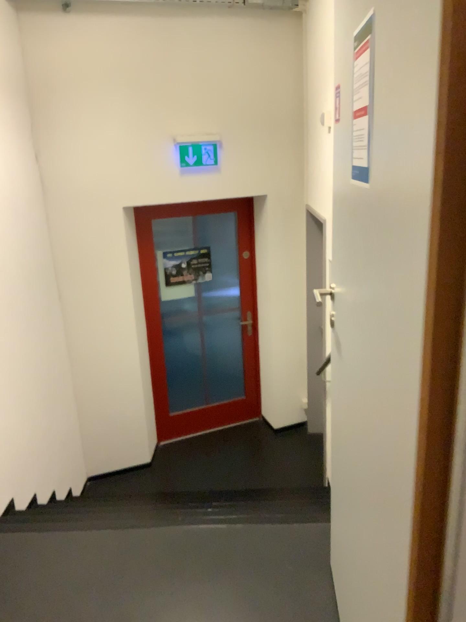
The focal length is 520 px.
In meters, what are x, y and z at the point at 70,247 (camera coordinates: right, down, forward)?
(-1.12, -0.39, 3.61)

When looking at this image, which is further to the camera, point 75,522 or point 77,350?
point 77,350

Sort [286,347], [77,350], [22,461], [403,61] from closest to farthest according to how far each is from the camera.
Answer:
[403,61] → [22,461] → [77,350] → [286,347]

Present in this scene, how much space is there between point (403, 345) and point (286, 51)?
12.2 feet

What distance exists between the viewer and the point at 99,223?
3.66 metres

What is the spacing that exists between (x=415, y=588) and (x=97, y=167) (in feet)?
10.9

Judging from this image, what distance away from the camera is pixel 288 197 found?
4.13m

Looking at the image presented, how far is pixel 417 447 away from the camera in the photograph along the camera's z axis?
700 millimetres

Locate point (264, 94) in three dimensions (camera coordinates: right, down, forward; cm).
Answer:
(24, -156, 390)

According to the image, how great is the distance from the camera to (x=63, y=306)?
12.1ft

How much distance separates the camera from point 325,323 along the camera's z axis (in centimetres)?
303

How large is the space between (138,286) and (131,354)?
53cm

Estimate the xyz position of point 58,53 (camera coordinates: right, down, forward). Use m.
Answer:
(-1.10, -1.59, 3.30)

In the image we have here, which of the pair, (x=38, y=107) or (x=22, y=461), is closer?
(x=22, y=461)

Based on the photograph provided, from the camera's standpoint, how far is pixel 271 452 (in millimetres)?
4387

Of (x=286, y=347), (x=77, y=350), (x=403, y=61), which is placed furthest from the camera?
(x=286, y=347)

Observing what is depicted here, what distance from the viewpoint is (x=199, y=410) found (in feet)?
15.5

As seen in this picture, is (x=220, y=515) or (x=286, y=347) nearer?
(x=220, y=515)

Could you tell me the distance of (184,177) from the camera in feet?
12.5

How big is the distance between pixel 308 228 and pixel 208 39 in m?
1.57

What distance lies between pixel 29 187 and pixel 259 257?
1.85 meters

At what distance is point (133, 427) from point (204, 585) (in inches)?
96.3

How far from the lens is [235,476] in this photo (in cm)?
407
